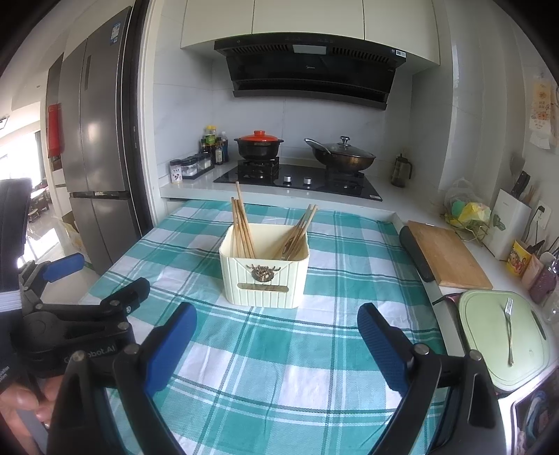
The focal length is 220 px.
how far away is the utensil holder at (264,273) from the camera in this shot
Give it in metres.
The camera is 0.371m from the utensil holder at (264,273).
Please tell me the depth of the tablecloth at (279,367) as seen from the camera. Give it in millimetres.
I'd say 314mm.
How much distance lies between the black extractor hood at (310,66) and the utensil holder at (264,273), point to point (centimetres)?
About 105.9cm, straight-line.
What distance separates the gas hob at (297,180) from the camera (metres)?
Roughly 0.961m from the viewpoint.
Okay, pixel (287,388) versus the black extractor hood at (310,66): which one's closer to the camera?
Pretty sure it's pixel (287,388).
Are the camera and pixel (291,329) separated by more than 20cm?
yes
